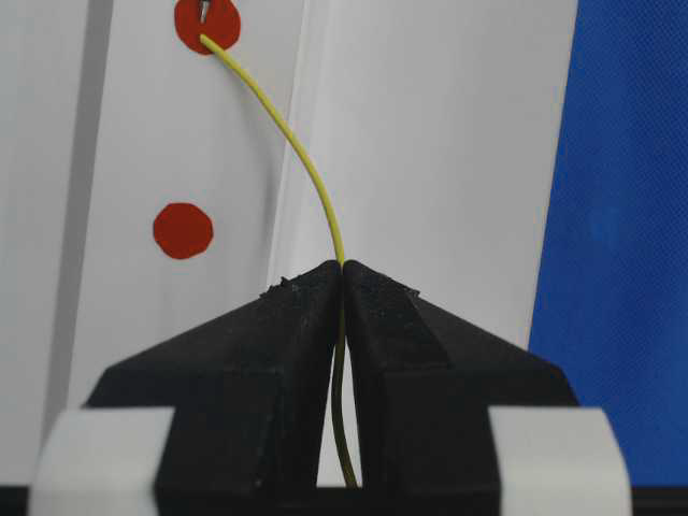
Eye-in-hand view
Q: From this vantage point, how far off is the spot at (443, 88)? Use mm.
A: 214 millimeters
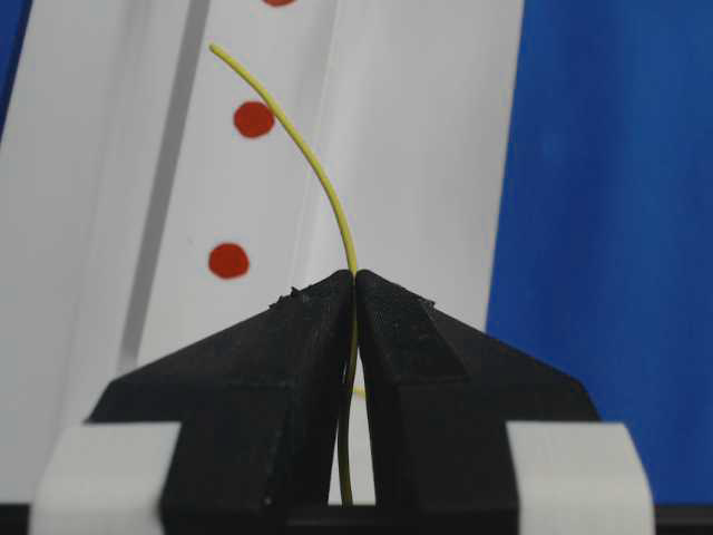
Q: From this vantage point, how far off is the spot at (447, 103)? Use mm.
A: 328 millimeters
